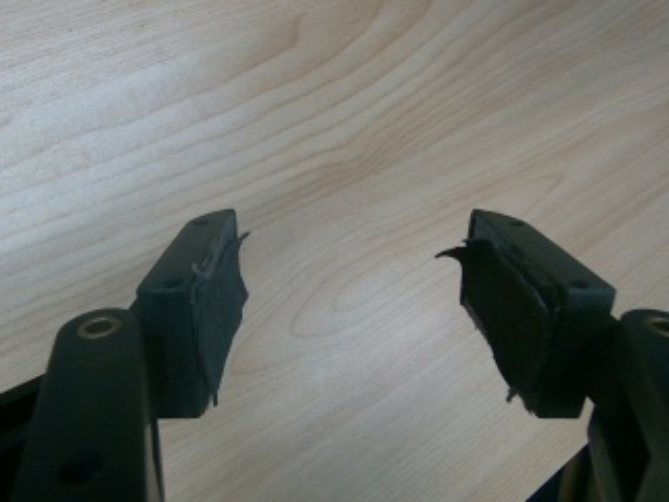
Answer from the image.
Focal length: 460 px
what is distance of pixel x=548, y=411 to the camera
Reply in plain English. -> Measured from the camera, pixel x=548, y=411 is 0.083 m away.
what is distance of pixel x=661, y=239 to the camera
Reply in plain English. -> Measured from the camera, pixel x=661, y=239 is 0.276 m away.
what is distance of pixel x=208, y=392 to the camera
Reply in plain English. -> Measured from the camera, pixel x=208, y=392 is 0.084 m away.
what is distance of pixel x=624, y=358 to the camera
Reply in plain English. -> Measured from the camera, pixel x=624, y=358 is 0.070 m away.
